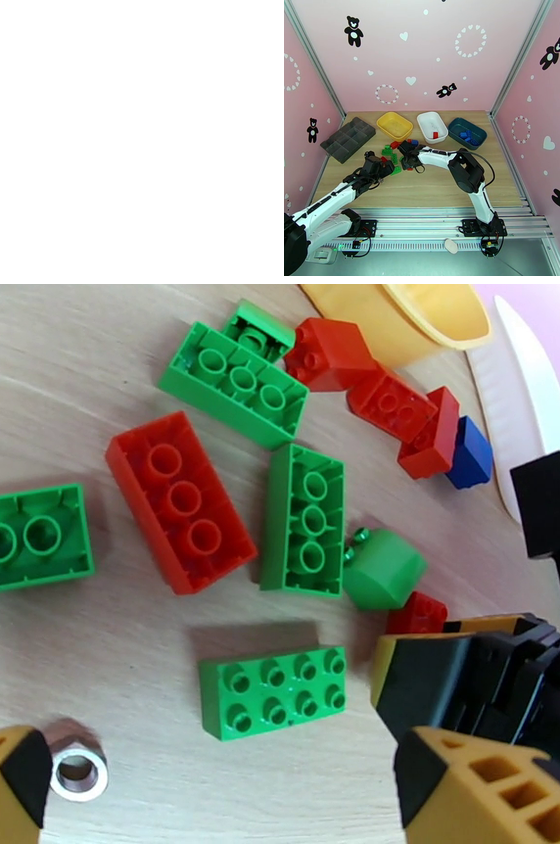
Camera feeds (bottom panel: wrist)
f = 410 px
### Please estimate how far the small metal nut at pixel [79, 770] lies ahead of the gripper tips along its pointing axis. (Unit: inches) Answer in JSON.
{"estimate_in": 1.0}

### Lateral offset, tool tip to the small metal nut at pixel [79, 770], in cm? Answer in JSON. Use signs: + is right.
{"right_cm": -5.8}

